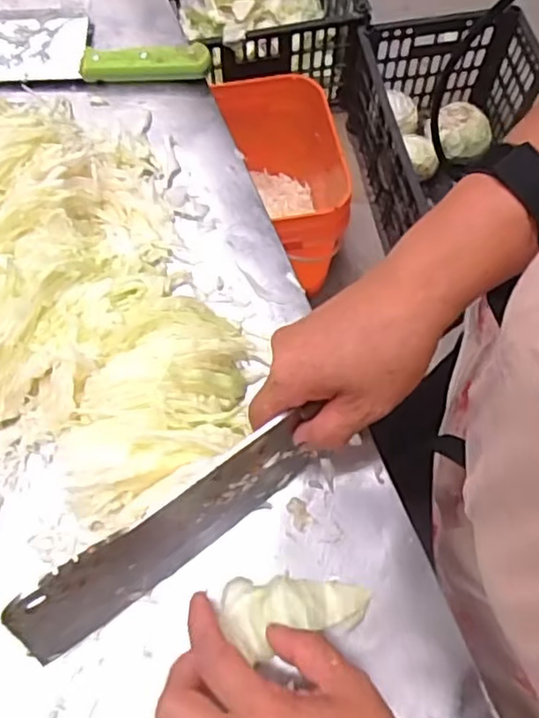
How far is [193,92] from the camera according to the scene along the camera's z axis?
0.565m

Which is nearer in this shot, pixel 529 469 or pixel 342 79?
pixel 529 469

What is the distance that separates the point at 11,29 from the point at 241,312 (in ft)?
1.149

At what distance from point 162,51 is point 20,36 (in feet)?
0.456

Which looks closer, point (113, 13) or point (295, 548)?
point (295, 548)

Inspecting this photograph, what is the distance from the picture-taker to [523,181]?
1.056 feet

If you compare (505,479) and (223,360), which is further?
(223,360)

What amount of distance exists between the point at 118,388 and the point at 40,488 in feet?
0.300

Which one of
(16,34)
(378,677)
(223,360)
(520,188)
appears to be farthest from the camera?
(16,34)

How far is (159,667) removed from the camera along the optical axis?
412 mm

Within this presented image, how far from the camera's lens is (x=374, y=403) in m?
0.345

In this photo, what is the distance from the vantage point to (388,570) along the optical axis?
0.430 meters

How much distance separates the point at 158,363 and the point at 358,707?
216 mm

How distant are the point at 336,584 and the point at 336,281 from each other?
0.974 meters

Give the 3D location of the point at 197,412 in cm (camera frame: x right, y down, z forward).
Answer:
(-4.5, 3.3, 42.7)

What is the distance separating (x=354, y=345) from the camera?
13.25 inches

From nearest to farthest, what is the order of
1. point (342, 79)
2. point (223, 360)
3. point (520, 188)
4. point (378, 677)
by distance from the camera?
point (520, 188), point (378, 677), point (223, 360), point (342, 79)

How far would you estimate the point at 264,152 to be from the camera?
1.235 metres

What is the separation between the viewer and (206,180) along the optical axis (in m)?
0.524

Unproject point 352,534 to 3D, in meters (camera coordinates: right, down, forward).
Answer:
(0.053, 0.110, 0.437)

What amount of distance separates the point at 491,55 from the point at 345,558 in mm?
1245

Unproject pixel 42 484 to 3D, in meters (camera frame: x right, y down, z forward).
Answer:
(-0.149, 0.080, 0.447)

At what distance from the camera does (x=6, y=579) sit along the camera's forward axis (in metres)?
0.429
